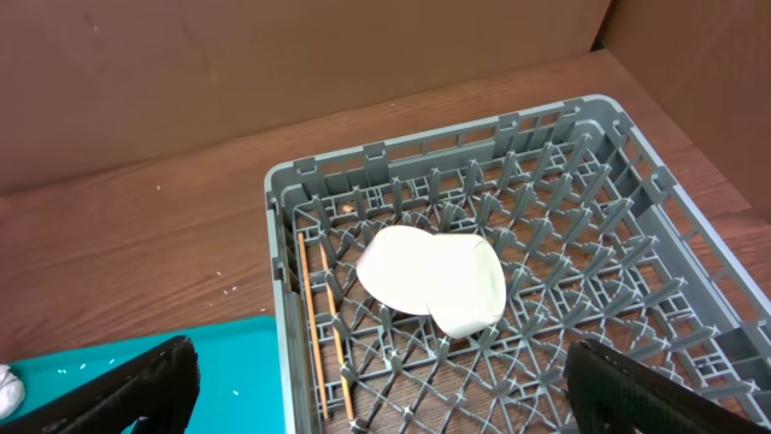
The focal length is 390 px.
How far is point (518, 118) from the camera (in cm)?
53.0
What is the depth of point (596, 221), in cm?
54.0
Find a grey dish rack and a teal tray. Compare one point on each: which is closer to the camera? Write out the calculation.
Grey dish rack: at (545, 179), depth ≈ 58.4 cm
Teal tray: at (239, 408), depth ≈ 46.0 cm
Depths: 46.0 < 58.4
Closer to the camera: teal tray
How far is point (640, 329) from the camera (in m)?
0.457
